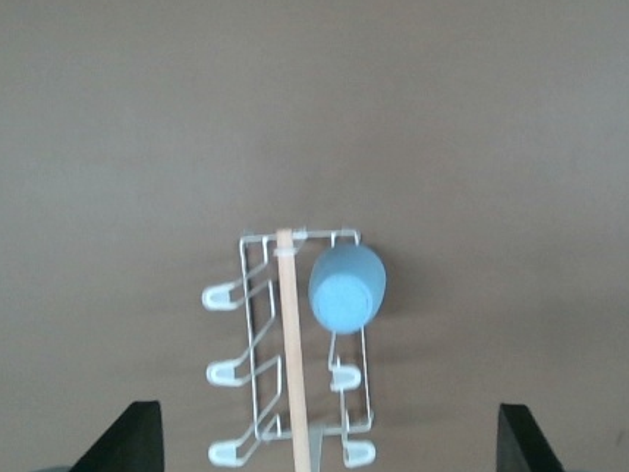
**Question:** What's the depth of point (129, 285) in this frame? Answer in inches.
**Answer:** approx. 26.3 inches

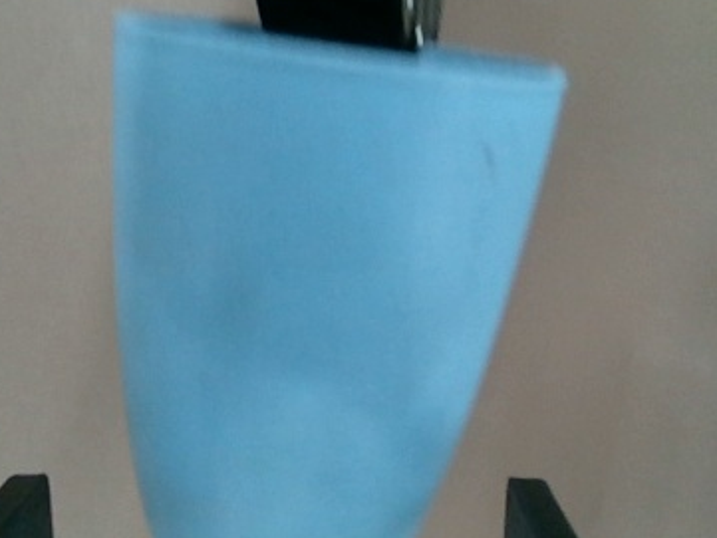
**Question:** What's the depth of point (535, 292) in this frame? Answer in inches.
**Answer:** approx. 21.0 inches

